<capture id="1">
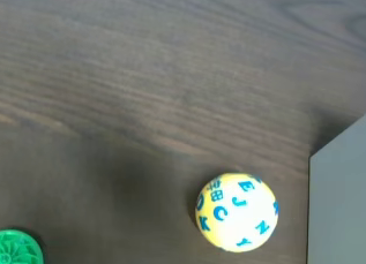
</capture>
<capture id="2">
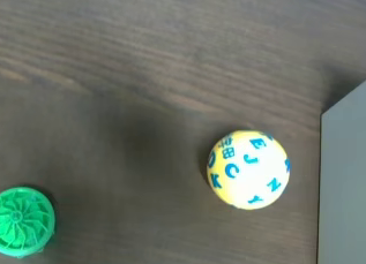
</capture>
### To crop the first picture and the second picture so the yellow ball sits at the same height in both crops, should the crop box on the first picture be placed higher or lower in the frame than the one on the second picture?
lower

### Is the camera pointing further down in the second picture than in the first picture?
yes

